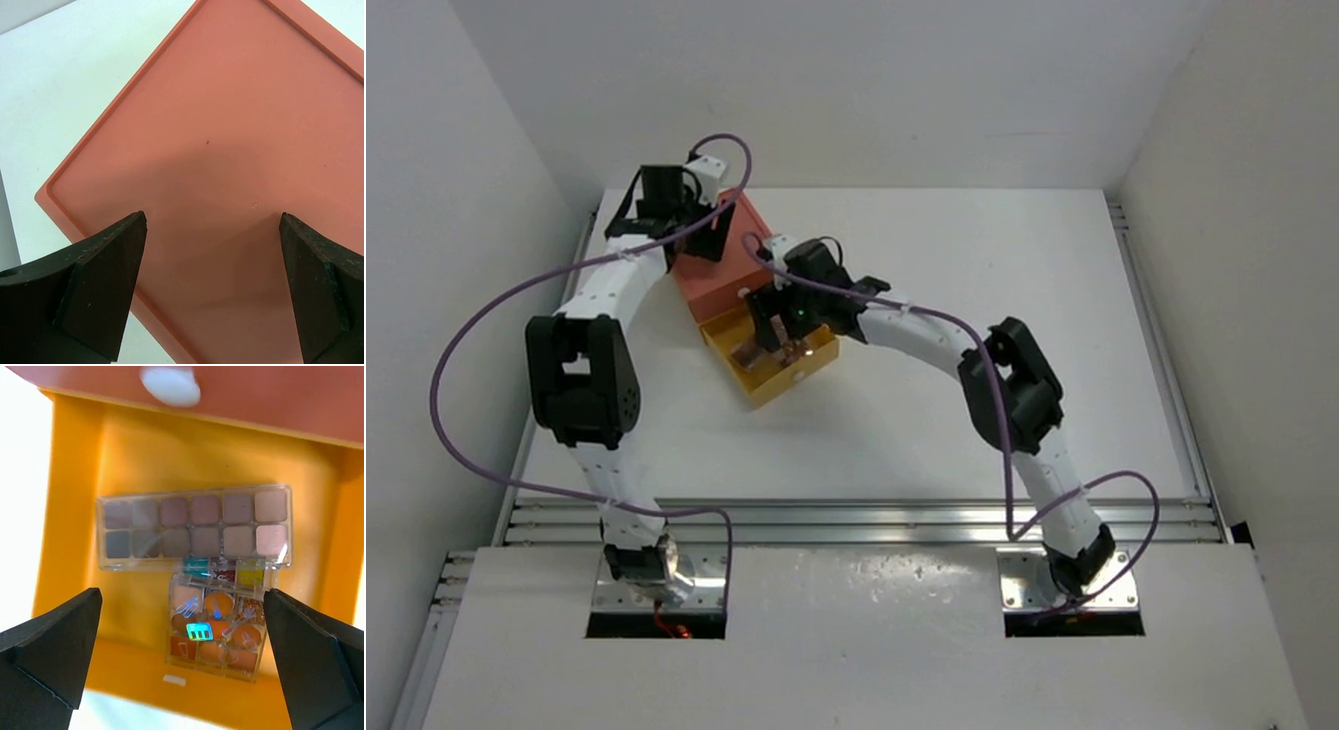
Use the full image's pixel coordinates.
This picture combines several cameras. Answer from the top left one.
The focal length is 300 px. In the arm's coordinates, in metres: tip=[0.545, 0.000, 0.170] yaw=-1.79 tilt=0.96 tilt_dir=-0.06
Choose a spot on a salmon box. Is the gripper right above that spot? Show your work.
Salmon box: at (268, 113)
Going straight down, the gripper lands at: (217, 218)
Gap right in the image: about 0.029 m
Gap up in the image: about 0.054 m
Image right, in the arm's axes = (cos(yaw), sin(yaw)) = (cos(-1.79), sin(-1.79)) = (-0.217, -0.976)
Image up, in the arm's axes = (-sin(yaw), cos(yaw)) = (0.976, -0.217)
Move = gap right * image right + gap up * image up = 0.029 * (-0.217, -0.976) + 0.054 * (0.976, -0.217) = (0.046, -0.040) m
New position = tip + move = (0.545, 0.000) + (0.046, -0.040) = (0.591, -0.040) m
Length of the move = sqrt(0.046^2 + (-0.040)^2) = 0.061 m
Lined up (within 0.02 m)? 0.061 >= 0.02, so no
